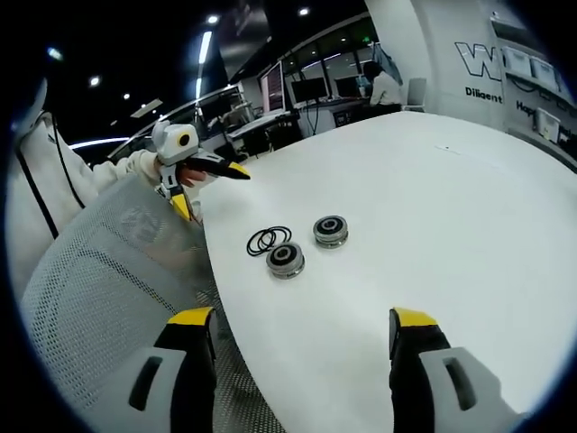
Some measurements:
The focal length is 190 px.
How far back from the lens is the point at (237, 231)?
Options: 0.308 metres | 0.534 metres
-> 0.308 metres
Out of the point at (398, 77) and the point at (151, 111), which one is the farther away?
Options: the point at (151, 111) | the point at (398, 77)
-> the point at (151, 111)
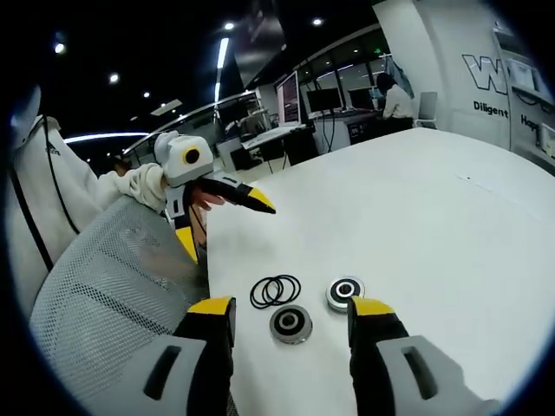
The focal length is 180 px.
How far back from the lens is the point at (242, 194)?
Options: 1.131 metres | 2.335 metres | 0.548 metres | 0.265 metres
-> 0.265 metres
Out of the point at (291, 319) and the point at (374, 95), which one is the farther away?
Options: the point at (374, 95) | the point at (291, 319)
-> the point at (374, 95)
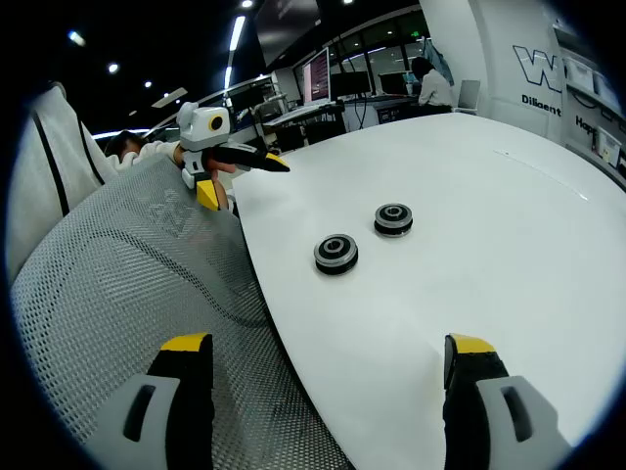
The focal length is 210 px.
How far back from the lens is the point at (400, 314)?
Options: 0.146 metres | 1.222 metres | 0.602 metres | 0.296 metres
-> 0.146 metres
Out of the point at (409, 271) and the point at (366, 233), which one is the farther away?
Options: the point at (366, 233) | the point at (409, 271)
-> the point at (366, 233)
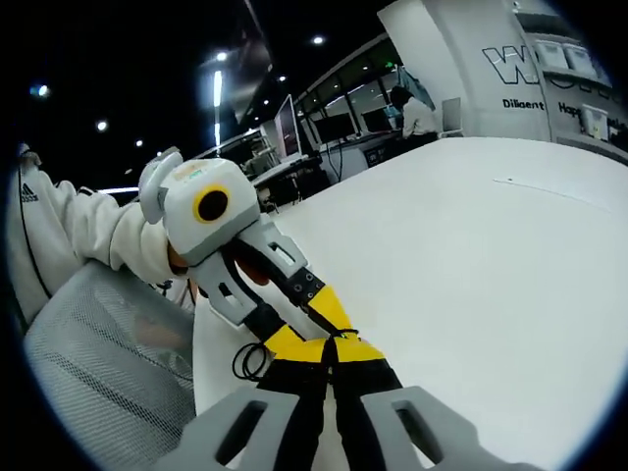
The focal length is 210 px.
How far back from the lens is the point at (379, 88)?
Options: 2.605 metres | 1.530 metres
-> 2.605 metres
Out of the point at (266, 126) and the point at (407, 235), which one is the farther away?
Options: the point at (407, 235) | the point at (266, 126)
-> the point at (266, 126)
